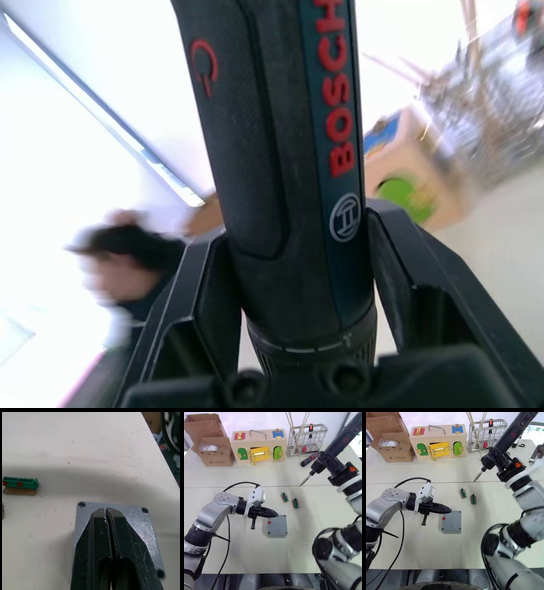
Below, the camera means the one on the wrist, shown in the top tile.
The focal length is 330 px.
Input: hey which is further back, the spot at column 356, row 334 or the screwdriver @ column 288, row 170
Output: the spot at column 356, row 334
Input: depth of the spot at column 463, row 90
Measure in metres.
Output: roughly 0.519 metres
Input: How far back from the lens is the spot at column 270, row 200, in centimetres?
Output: roughly 6.7 centimetres
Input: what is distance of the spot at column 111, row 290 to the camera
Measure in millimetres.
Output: roughly 932 millimetres
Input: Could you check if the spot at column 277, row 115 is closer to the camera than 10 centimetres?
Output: yes
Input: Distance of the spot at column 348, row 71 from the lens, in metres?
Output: roughly 0.063 metres
